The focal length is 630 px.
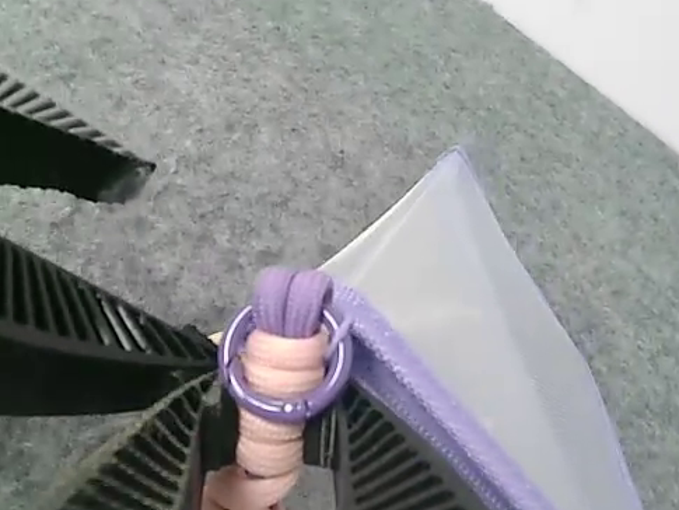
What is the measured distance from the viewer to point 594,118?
442mm

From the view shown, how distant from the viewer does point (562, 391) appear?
0.311 metres

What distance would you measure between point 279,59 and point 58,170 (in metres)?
0.260

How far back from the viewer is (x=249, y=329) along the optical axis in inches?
4.21

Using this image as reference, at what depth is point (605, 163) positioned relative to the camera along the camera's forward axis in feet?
1.375

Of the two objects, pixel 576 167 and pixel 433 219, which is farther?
pixel 576 167

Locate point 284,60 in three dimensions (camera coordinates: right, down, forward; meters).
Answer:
(-0.033, -0.118, 0.384)

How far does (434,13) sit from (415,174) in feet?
0.521

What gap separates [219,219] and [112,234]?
51 mm

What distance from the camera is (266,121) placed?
353mm

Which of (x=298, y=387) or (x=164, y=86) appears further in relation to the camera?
(x=164, y=86)

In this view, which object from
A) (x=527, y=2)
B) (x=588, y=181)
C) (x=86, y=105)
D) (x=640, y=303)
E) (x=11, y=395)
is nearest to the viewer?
(x=11, y=395)

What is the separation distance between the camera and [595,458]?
296 mm

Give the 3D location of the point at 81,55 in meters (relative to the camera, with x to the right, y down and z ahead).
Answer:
(-0.139, -0.108, 0.339)

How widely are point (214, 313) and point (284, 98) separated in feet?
0.486

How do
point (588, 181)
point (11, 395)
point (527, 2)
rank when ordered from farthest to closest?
point (527, 2) → point (588, 181) → point (11, 395)

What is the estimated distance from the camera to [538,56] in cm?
46.5

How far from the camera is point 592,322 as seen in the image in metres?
0.342

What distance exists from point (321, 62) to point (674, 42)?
0.753 feet

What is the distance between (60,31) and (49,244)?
14.0 centimetres

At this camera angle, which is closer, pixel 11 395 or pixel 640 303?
pixel 11 395

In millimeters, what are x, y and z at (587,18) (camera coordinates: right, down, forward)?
(171, -163, 446)

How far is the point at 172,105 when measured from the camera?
33.9cm
